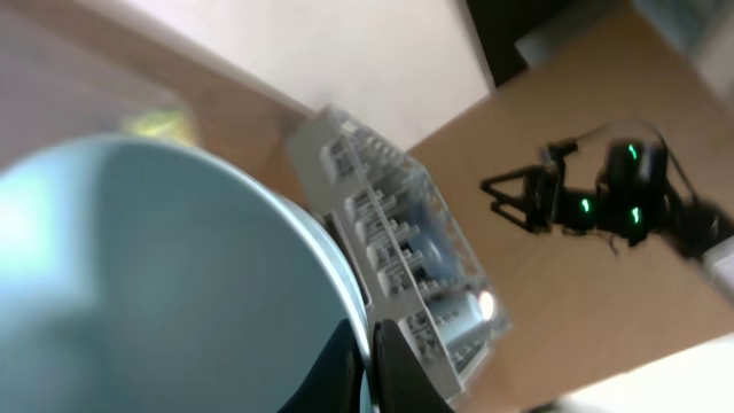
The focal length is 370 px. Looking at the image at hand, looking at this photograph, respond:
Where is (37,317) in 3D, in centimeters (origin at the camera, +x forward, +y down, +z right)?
(11.9, 3.6, -10.8)

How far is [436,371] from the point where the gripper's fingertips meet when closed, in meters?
0.415

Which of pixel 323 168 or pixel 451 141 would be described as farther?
pixel 451 141

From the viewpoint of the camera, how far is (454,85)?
97.6 cm

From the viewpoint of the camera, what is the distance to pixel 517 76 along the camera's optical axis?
1092mm

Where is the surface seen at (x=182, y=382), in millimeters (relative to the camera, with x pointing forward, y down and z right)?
(136, 65, -69)

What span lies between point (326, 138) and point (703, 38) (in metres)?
0.986

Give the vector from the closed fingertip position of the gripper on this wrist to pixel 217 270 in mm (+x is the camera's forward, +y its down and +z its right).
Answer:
(39, -11, -54)

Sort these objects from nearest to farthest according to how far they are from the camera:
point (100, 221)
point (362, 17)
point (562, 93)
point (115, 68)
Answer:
point (100, 221)
point (115, 68)
point (362, 17)
point (562, 93)

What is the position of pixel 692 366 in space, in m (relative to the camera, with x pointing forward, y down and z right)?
(0.957, 0.414, 0.835)

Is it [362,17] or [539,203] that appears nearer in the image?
[539,203]

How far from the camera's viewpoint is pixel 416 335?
488mm

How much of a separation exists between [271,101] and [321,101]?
142mm

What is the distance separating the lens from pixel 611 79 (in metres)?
0.979

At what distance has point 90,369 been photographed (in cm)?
12.7

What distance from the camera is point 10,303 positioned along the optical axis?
115 mm

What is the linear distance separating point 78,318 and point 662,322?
1141 mm

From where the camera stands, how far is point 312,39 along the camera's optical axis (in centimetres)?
62.9

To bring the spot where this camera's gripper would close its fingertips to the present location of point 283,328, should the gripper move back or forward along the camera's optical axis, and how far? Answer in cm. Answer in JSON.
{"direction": "forward", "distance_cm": 3.4}

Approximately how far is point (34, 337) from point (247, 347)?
2.59 inches

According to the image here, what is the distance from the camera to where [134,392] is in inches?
5.16

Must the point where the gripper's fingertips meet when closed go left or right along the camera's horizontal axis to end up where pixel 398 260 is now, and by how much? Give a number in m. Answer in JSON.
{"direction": "right", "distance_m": 0.040}

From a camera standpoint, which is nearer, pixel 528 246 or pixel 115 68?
pixel 115 68

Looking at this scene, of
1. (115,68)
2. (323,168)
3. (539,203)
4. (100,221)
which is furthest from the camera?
(323,168)

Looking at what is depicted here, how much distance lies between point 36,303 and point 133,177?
0.171 ft

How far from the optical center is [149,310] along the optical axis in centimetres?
13.6

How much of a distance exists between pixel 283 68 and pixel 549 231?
0.515 meters
